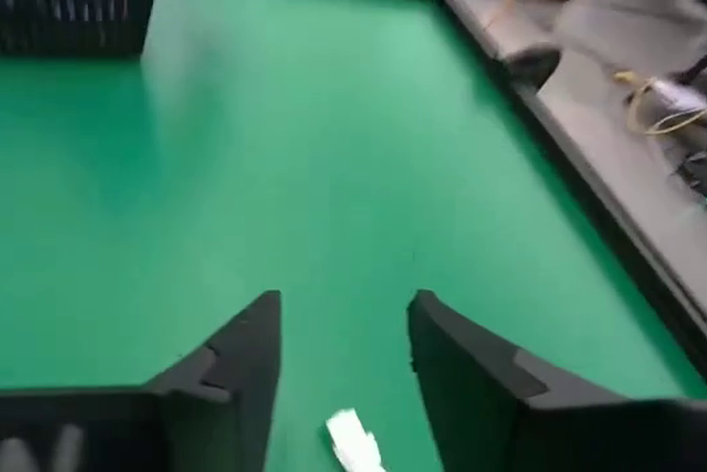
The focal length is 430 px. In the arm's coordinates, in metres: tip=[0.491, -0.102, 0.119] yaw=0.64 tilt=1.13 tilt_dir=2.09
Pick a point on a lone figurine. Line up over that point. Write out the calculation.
Lone figurine: at (348, 439)
Going straight down, the gripper lands at: (279, 441)
Offset right in the picture: about 0.030 m
Offset up in the picture: about 0.002 m
Picture right, in the arm's axes = (cos(yaw), sin(yaw)) = (cos(0.64), sin(0.64)) = (0.802, 0.597)
Picture up, in the arm's axes = (-sin(yaw), cos(yaw)) = (-0.597, 0.802)
Move = offset right * picture right + offset up * picture up = 0.030 * (0.802, 0.597) + 0.002 * (-0.597, 0.802) = (0.023, 0.020) m
New position = tip + move = (0.491, -0.102) + (0.023, 0.020) = (0.514, -0.082) m
Distance to move = sqrt(0.023^2 + 0.020^2) = 0.030 m
Lined up before the move (within 0.02 m)? 0.030 >= 0.02, so no
